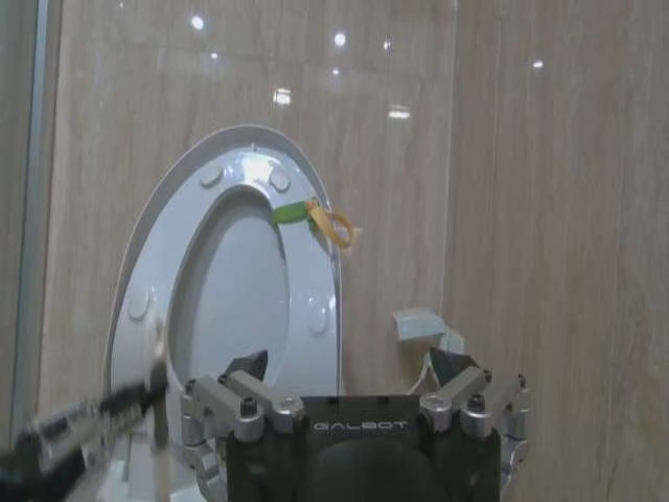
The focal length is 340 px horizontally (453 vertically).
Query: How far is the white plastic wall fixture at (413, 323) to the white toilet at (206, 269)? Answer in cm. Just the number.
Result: 48.0
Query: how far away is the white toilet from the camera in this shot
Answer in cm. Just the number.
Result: 63.1
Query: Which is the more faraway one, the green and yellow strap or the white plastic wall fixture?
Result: white plastic wall fixture
